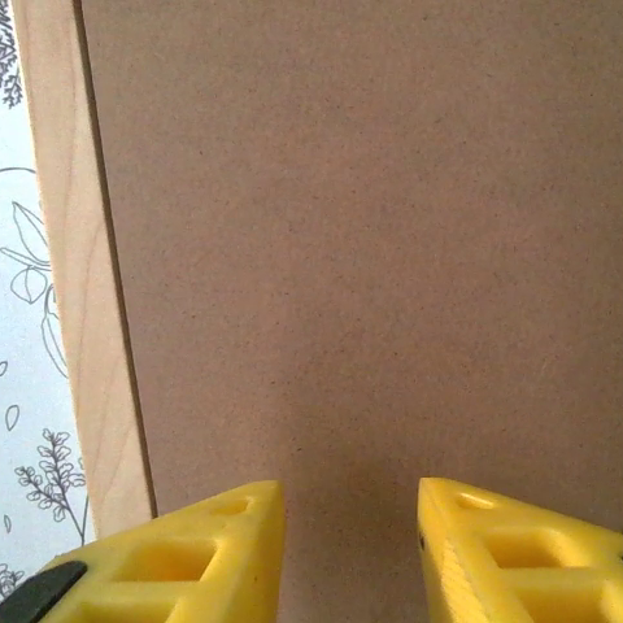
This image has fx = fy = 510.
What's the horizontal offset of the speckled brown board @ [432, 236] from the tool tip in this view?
The lateral offset of the speckled brown board @ [432, 236] from the gripper fingertips is 0.8 in to the right.
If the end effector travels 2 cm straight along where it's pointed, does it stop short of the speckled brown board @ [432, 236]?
Yes
